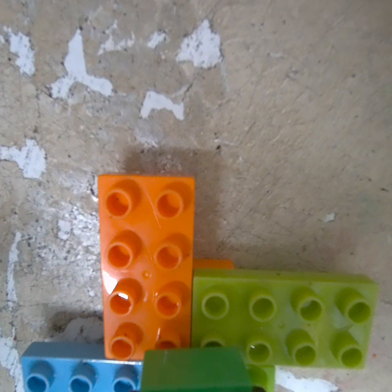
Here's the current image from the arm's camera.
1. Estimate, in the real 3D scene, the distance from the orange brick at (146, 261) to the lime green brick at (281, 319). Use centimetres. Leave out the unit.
5.1
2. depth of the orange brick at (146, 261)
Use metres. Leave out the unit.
0.108
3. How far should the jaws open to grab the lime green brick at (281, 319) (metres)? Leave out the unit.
0.032
